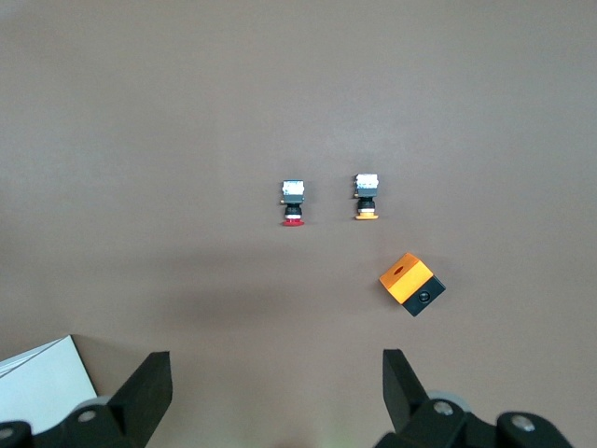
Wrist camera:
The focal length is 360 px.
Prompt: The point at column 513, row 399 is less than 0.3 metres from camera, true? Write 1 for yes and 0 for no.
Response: 0

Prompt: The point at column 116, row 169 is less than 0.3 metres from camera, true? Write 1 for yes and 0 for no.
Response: 0

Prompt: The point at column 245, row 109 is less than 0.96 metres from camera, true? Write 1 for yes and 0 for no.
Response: 1

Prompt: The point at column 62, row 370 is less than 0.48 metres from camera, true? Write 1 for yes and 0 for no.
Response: 0

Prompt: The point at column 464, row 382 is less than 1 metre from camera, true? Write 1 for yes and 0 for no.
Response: 1

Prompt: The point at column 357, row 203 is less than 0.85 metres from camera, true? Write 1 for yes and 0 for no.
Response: 1

